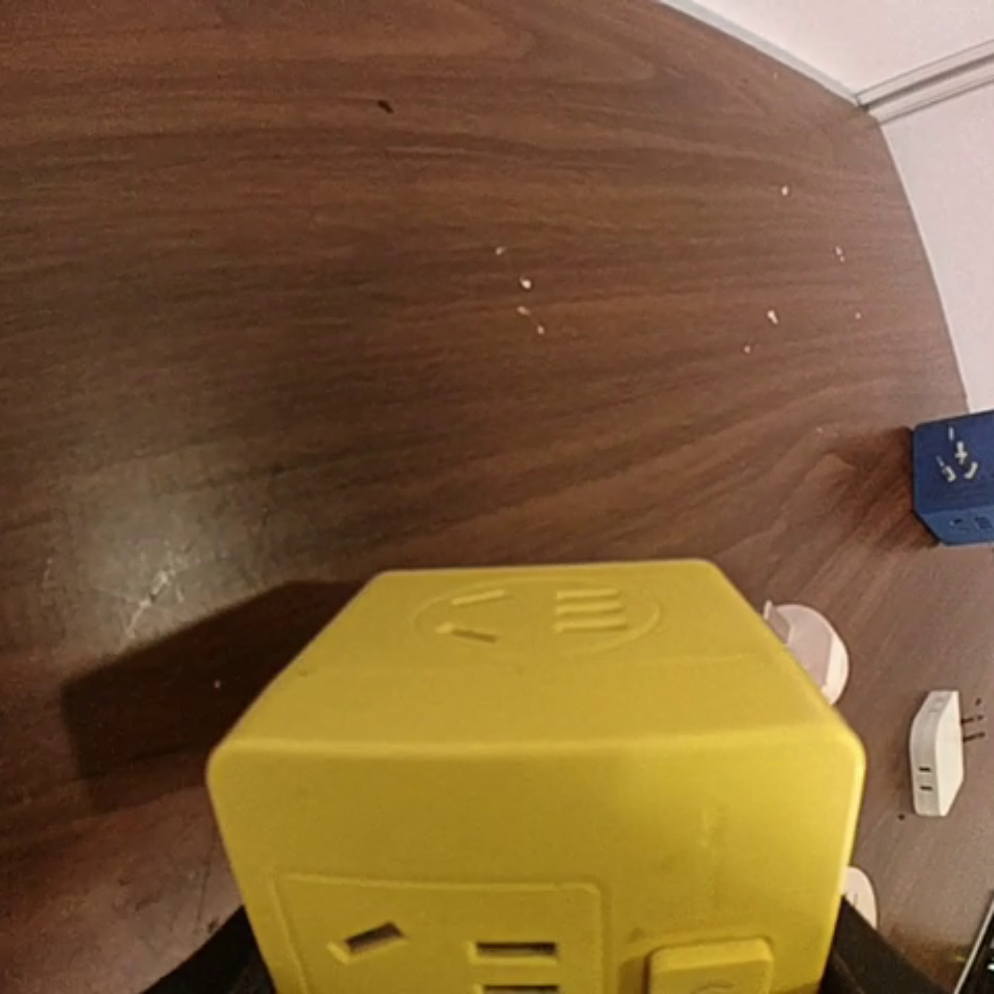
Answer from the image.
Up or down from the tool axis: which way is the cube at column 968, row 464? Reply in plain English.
To aim directly at the cube at column 968, row 464, the end effector must shift, in its own frame, down.
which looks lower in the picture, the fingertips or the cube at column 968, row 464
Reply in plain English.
In the picture, the fingertips appear lower than the cube at column 968, row 464.
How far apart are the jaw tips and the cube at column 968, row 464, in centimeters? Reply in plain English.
The gap from the gripper tips to the cube at column 968, row 464 is around 35.2 cm.
